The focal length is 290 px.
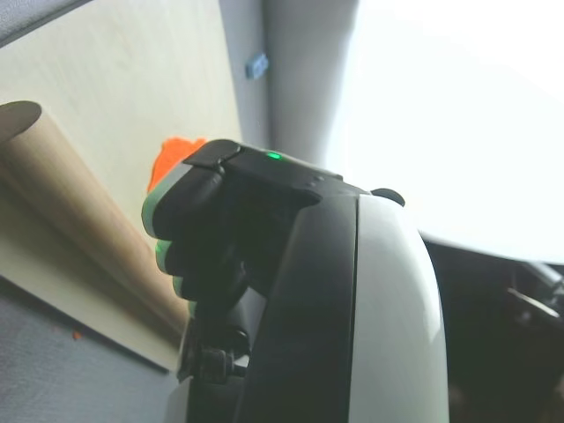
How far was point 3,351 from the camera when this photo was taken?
13.6cm

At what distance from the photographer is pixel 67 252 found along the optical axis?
5.92 inches

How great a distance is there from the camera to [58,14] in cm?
12.5

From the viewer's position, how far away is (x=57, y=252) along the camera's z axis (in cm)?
14.5
